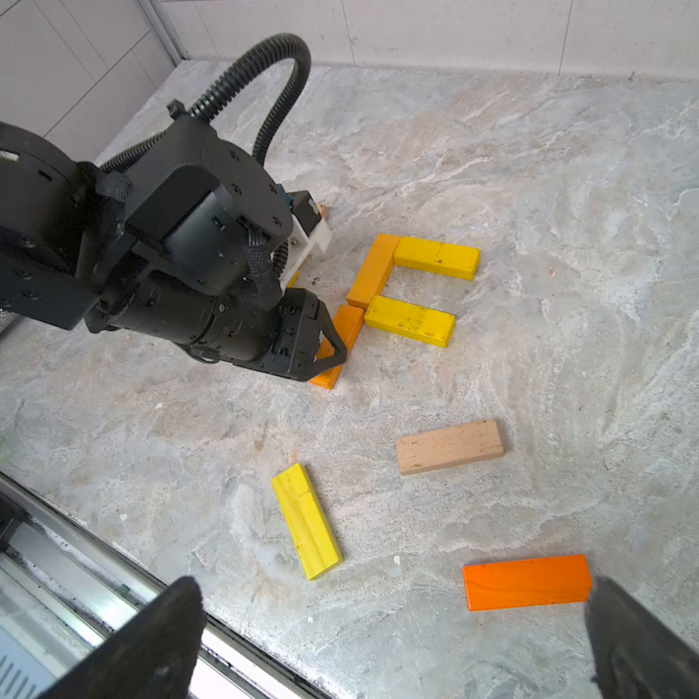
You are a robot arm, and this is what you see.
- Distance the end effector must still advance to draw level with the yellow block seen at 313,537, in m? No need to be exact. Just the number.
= 0.17
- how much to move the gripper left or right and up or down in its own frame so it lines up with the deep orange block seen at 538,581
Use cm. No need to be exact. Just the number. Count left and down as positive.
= -11, 17
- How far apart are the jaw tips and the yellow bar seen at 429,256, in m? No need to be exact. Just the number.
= 0.37
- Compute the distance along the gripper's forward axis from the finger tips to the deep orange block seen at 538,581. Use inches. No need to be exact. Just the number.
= 5
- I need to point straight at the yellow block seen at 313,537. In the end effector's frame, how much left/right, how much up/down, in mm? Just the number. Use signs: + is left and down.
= 64, 175
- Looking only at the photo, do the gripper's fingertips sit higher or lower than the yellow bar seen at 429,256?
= lower
